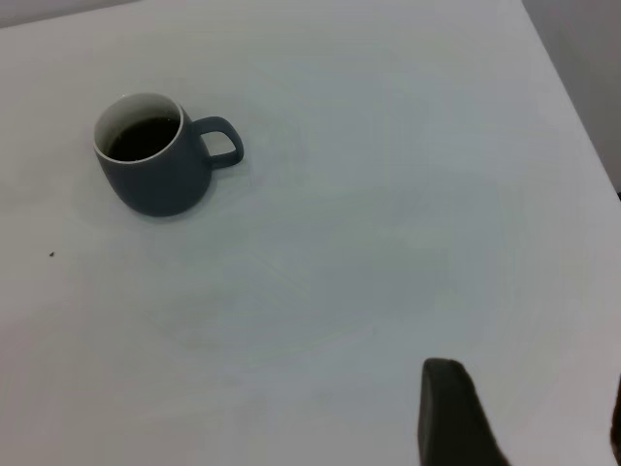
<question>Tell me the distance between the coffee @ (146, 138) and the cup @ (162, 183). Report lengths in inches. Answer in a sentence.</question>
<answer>As the crow flies, the coffee @ (146, 138) to the cup @ (162, 183) is 3.2 in.</answer>
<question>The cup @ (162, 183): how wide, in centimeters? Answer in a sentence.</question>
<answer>For the cup @ (162, 183), the width is 11.8 cm.</answer>
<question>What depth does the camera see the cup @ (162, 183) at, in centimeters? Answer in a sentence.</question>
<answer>The cup @ (162, 183) is at a depth of 51.9 cm.</answer>
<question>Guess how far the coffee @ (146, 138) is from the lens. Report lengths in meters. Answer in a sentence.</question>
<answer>Seen from the camera, the coffee @ (146, 138) lies at a depth of 0.575 m.</answer>
